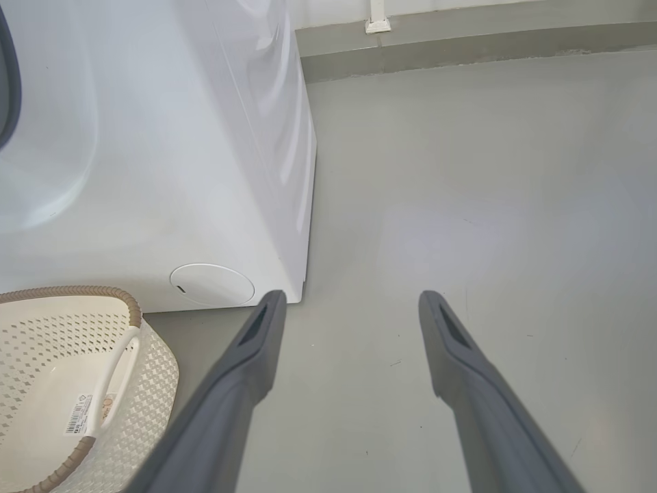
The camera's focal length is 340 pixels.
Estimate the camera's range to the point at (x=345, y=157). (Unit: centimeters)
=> 70.4
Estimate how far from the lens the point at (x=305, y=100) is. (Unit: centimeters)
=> 60.3
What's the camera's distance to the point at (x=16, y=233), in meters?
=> 0.369
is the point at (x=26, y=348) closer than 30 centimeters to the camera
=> No
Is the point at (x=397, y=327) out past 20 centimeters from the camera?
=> Yes
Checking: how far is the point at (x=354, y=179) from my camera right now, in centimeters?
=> 65.6
